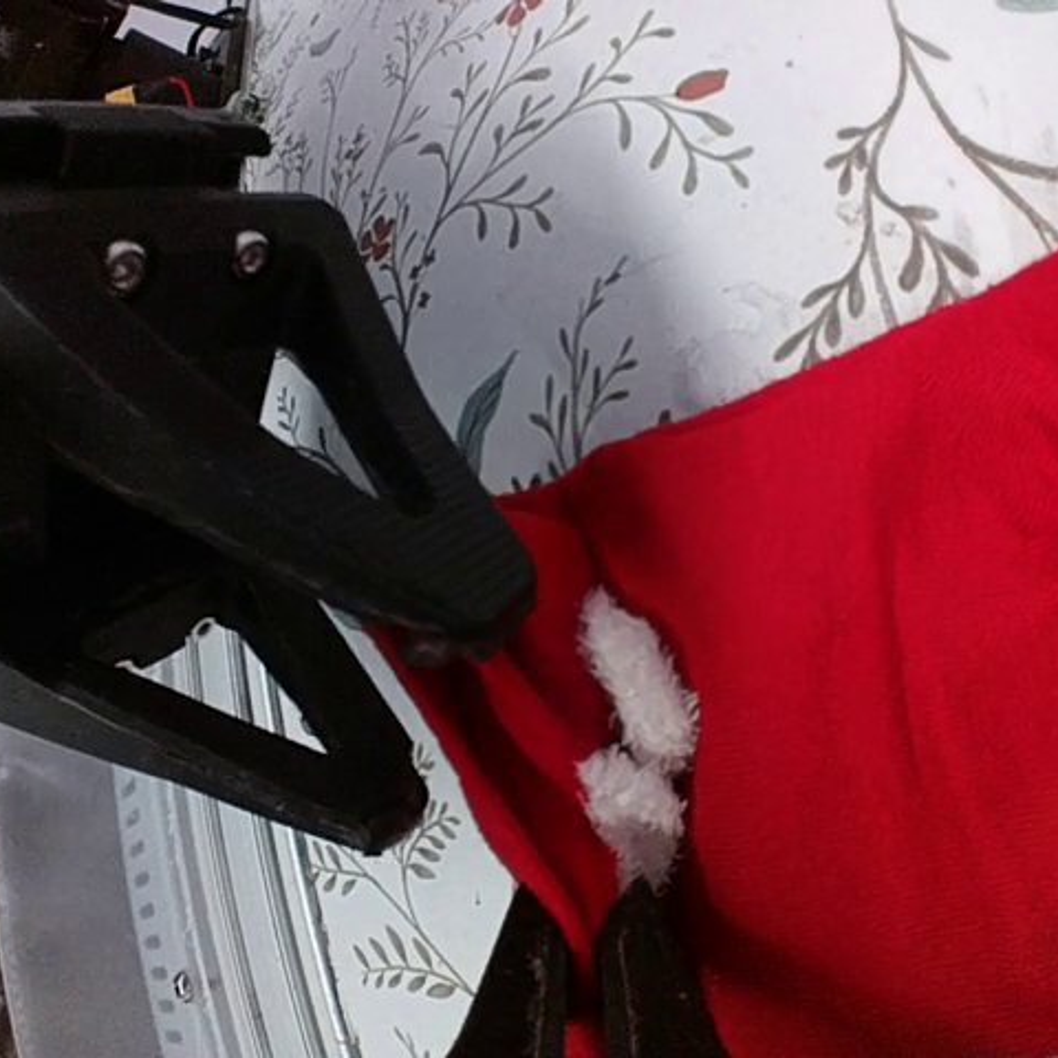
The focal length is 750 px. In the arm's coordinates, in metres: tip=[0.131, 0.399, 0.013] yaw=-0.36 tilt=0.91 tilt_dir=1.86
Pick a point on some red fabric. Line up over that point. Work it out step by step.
Red fabric: at (953, 574)
Where the gripper would land: (630, 892)
Offset right in the image ≈ 0.050 m
Offset up in the image ≈ 0.040 m
Image right, in the arm's axes = (cos(yaw), sin(yaw)) = (cos(-0.36), sin(-0.36)) = (0.936, -0.352)
Image up, in the arm's axes = (-sin(yaw), cos(yaw)) = (0.352, 0.936)
Move = offset right * image right + offset up * image up = 0.050 * (0.936, -0.352) + 0.040 * (0.352, 0.936) = (0.061, 0.020) m
Target = tip + move = (0.131, 0.399) + (0.061, 0.020) = (0.192, 0.419) m
Distance to move = sqrt(0.061^2 + 0.020^2) = 0.064 m
Already lined up (within 0.02 m)? 0.064 >= 0.02, so no
